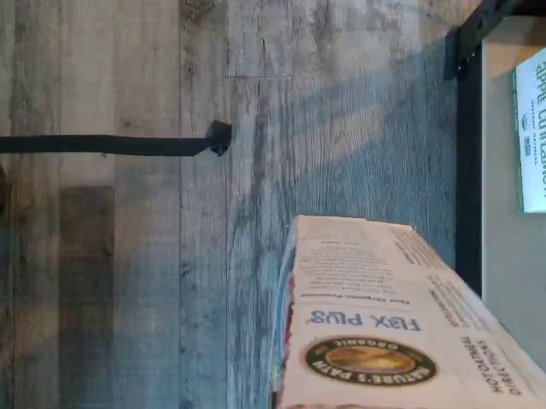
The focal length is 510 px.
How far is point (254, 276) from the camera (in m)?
0.516
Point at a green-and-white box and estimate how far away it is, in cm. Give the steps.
Pixel: (530, 74)
Edge pixels: (529, 59), (529, 212)
Size in pixels = 212 - 59 = 153 px
Physical size ~ 12.3 cm
Distance = focal length * physical size / size in pixels = 510 * 12.3 / 153 = 41.0 cm
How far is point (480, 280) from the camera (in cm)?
44.4
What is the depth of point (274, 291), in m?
0.515
